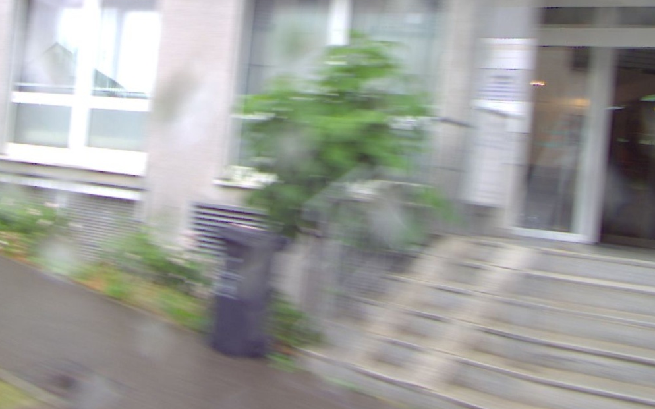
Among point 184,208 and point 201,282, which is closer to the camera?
point 201,282

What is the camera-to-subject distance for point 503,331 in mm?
4763

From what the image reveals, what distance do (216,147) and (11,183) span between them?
2.61 meters

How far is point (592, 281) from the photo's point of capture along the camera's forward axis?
509 centimetres

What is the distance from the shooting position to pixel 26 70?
29.5 ft

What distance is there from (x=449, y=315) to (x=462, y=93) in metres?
2.78

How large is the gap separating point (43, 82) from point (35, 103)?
22.7 inches

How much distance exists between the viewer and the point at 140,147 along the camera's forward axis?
8.24 m

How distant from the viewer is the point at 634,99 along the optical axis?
11738 mm

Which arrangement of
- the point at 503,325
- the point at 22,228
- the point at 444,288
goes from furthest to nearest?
1. the point at 22,228
2. the point at 444,288
3. the point at 503,325

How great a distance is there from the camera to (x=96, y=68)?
8588mm

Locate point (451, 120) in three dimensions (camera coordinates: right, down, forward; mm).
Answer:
(1258, -837, 7005)

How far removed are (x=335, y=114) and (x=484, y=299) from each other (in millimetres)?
1961

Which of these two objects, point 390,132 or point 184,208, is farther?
point 184,208

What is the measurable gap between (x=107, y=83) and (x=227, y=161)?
2418 millimetres

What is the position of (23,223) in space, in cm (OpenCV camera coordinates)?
(-330, 20, 668)

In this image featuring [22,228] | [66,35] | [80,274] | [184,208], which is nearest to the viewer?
[80,274]

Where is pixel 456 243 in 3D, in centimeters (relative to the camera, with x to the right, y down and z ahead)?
(106, 31, 568)

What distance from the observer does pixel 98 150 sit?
8404mm

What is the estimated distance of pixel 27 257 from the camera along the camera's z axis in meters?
6.41

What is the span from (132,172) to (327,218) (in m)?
3.22

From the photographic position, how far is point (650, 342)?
4.58 metres

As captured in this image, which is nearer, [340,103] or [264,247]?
[264,247]
